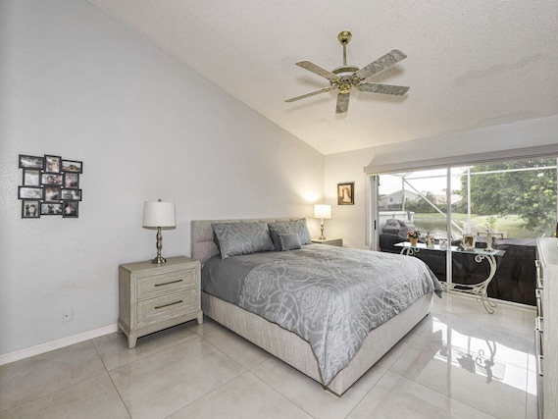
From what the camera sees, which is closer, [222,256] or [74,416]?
[74,416]

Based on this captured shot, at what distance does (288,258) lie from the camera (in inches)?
116

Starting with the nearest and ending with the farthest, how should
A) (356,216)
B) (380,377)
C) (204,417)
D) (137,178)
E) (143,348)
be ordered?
(204,417)
(380,377)
(143,348)
(137,178)
(356,216)

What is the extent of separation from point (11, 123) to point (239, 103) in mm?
2565

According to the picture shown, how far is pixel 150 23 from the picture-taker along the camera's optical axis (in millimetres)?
2814

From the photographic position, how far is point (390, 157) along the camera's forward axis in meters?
4.54

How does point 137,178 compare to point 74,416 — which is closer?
point 74,416

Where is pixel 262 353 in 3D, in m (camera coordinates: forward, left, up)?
(2.37, 0.15, -1.29)

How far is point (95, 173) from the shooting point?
8.85ft

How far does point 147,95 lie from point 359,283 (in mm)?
3026

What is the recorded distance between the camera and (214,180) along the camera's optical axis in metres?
3.67

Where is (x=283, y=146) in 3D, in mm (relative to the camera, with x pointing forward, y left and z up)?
(4679, -89, 1112)

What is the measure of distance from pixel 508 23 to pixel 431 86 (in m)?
0.88

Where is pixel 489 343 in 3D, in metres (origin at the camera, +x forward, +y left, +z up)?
(2.51, -2.02, -1.28)

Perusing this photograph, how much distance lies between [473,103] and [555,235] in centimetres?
183

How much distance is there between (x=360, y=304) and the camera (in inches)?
75.9

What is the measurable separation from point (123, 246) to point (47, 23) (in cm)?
219

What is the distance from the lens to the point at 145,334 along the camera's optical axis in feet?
8.33

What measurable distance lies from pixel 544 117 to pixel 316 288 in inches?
144

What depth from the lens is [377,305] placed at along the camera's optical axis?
6.84 feet

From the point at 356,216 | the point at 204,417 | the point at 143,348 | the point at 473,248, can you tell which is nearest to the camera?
the point at 204,417

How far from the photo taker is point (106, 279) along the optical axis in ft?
9.07

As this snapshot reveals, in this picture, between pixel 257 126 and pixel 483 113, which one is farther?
pixel 257 126
